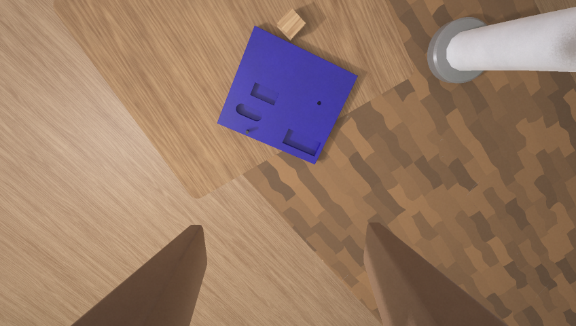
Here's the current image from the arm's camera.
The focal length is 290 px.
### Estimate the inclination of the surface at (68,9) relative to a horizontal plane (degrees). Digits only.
0

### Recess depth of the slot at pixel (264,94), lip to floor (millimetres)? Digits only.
8

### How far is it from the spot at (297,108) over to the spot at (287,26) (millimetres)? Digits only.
111

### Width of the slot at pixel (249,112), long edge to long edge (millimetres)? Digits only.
16

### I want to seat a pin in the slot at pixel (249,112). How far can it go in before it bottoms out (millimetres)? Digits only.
10

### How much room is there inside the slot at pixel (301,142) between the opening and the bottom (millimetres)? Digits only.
10

